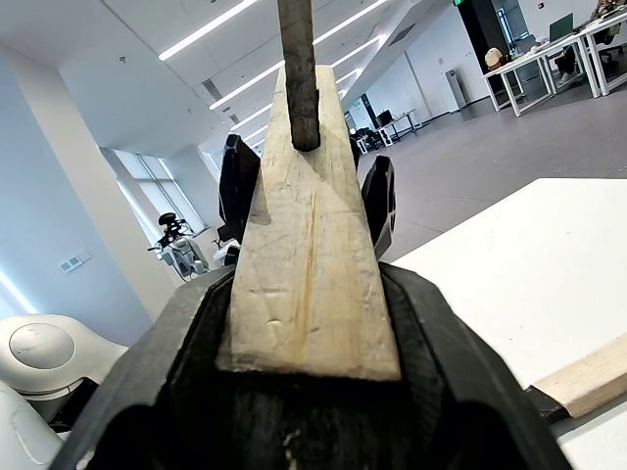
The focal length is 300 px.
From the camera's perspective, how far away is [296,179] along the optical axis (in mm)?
99

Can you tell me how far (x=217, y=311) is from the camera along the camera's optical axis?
6.8cm

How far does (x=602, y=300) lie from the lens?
1.115 ft

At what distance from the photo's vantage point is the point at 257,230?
0.09m

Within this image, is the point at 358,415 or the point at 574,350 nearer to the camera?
the point at 358,415

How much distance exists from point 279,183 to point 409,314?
0.194 feet

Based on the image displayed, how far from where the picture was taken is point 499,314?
40.8cm

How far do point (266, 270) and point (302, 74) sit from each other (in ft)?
0.21

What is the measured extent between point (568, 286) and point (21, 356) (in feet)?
1.92

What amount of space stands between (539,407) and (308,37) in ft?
1.10

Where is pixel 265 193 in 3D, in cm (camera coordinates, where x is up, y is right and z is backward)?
(2.0, -1.5, -9.7)

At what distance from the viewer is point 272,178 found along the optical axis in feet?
0.33

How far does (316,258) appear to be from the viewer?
79 millimetres

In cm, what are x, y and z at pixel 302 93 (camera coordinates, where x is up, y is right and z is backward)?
(5.3, -0.3, -9.8)

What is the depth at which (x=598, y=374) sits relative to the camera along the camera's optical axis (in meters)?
0.26

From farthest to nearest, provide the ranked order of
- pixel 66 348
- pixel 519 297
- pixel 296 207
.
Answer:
pixel 519 297
pixel 66 348
pixel 296 207

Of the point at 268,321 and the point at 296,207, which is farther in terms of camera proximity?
the point at 296,207

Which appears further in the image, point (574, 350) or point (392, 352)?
point (574, 350)

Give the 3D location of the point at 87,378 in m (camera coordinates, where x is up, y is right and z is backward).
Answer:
(-0.108, -0.195, -0.259)

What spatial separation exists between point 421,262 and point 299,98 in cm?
61.0

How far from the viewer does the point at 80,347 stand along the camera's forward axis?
0.27 m

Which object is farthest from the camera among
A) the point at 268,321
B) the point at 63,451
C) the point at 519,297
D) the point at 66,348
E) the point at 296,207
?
the point at 519,297

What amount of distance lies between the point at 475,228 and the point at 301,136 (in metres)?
0.65
